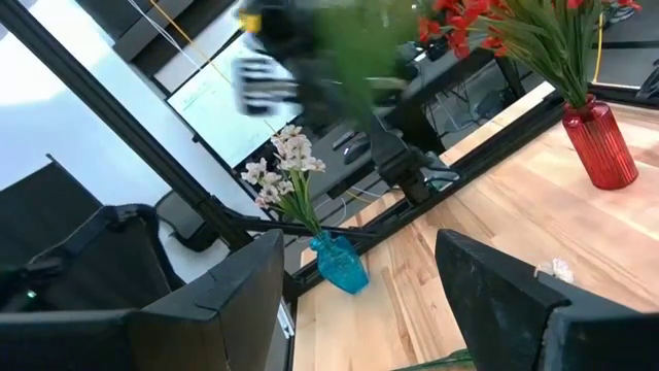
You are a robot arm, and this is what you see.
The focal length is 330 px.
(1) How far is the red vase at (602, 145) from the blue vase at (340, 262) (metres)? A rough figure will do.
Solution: 0.43 metres
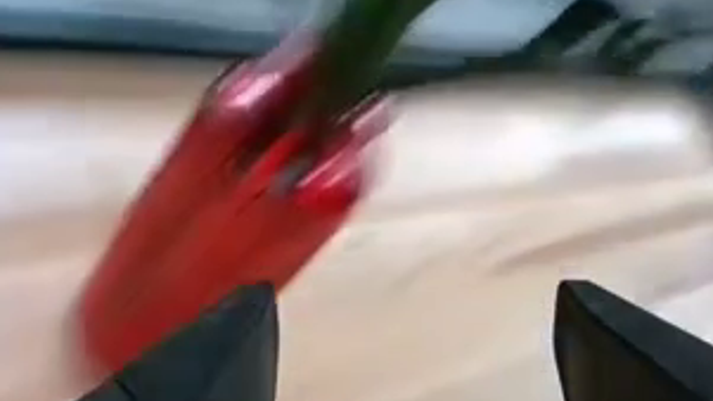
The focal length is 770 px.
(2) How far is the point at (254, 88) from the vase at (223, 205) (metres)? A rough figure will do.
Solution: 0.03 metres
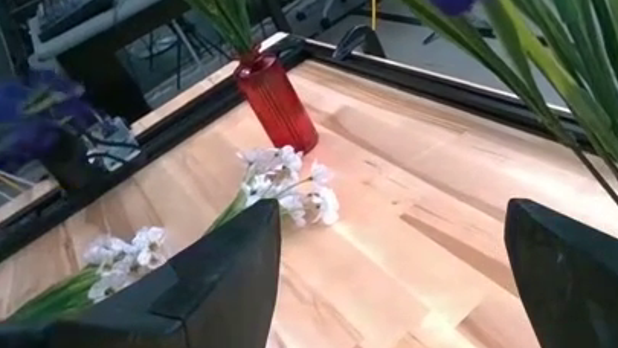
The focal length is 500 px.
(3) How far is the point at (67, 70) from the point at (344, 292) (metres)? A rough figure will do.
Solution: 0.79 metres
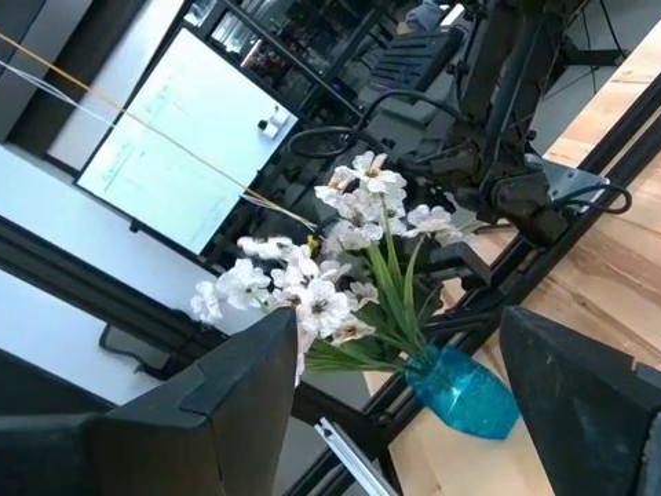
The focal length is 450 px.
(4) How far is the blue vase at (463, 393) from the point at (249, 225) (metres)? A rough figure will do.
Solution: 2.91 metres
